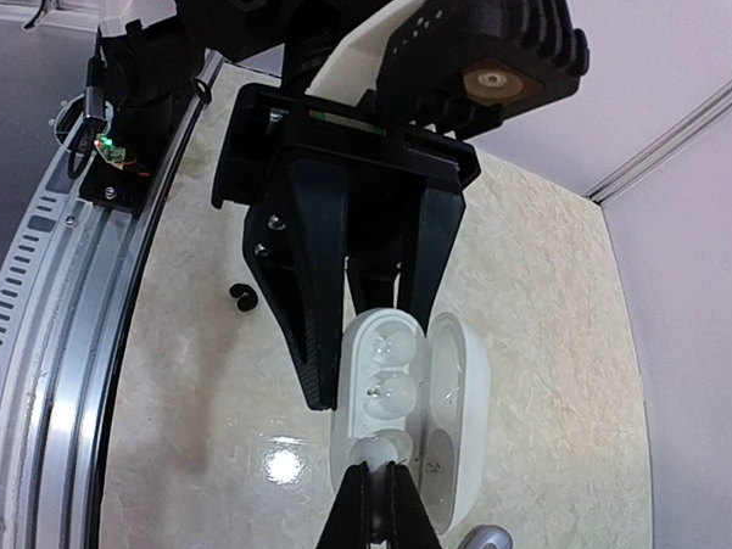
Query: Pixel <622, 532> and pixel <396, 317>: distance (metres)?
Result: Looks like 0.576 m.
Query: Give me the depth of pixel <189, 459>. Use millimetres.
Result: Depth: 288 mm.
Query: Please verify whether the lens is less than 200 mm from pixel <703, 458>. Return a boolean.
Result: false
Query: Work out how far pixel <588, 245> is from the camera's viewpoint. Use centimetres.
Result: It's roughly 63.6 cm from the lens.
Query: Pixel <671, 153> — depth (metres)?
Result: Roughly 0.588 m.
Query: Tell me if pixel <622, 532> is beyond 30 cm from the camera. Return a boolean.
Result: true
